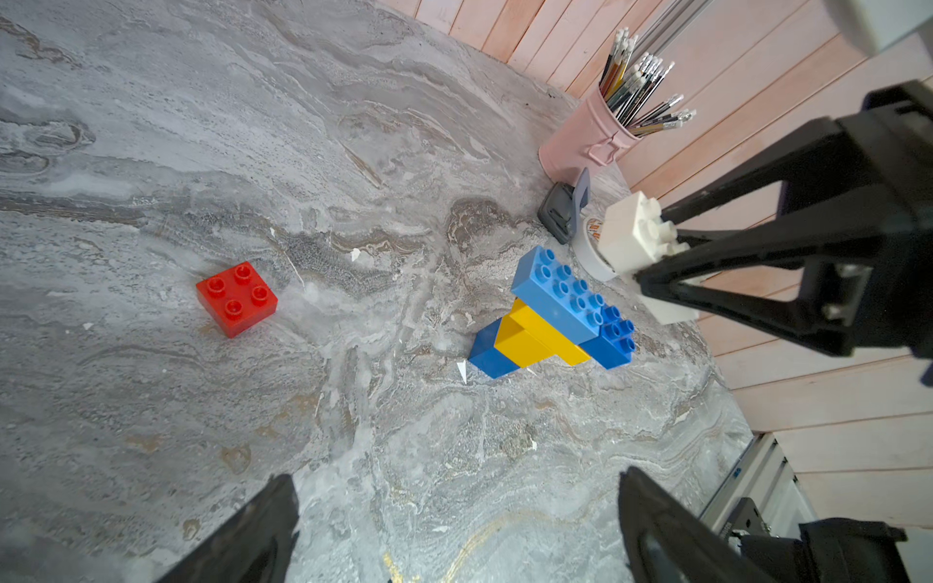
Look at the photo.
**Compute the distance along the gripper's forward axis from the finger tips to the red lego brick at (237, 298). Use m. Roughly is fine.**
Close to 0.12 metres.

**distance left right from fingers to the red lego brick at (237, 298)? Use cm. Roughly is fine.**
Roughly 13 centimetres to the left.

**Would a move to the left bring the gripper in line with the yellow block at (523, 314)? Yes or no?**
no

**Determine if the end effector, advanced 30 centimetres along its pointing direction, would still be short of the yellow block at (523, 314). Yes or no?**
no

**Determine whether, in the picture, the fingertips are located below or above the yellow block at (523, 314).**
The fingertips appear below the yellow block at (523, 314) in the picture.

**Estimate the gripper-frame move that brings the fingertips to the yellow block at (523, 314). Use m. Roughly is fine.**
You'd move 0.04 metres to the right, 0.02 metres down and 0.13 metres forward.

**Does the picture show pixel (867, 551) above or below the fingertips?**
In the picture, pixel (867, 551) is below the fingertips.

